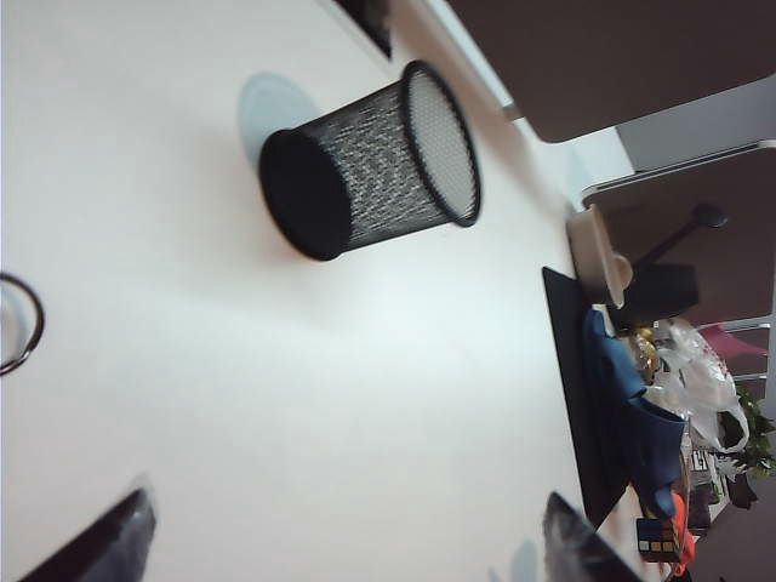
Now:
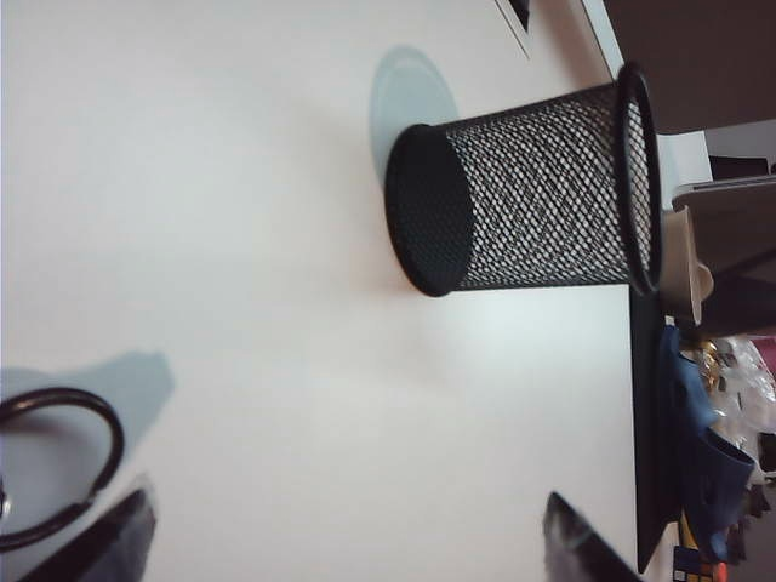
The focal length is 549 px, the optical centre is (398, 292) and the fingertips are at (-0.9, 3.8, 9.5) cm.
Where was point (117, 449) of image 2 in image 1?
[39, 322]
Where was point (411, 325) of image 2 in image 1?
[303, 284]
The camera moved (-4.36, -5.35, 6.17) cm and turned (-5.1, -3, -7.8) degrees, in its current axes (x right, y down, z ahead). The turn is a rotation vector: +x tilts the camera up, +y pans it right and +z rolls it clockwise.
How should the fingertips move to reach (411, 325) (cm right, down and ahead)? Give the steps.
Same point in image 1: (303, 284)
Lens distortion: small
Corrected for the turn = (303, 284) rotated by (5.1, 3, 7.8) degrees = (337, 224)
Disparity in y = 224 - 325 = -101 px
Pixels from centre = 224 - 292 = -68 px
Depth = (focal length * move down - pixels from centre * move ahead) / disparity = (549 * (-5.35) - (-68) * 6.17) / (-101) = (-2937.15 - (-419.56)) / (-101) = -2517.59 / (-101) = 24.9 cm
Right of the camera = (x - centre x) * depth / focal length = (411 - 398) * 24.9 / 549 = 0.6 cm
Down from the camera = (y - centre y) * depth / focal length = (325 - 292) * 24.9 / 549 = 1.5 cm
From the fingertips = (right, down, depth) - fingertips = (0.6, 1.5, 24.9) - (-0.9, 3.8, 9.5) = (1.5, -2.3, 15.4) cm
If I closed now, would that point be between the fingertips? no
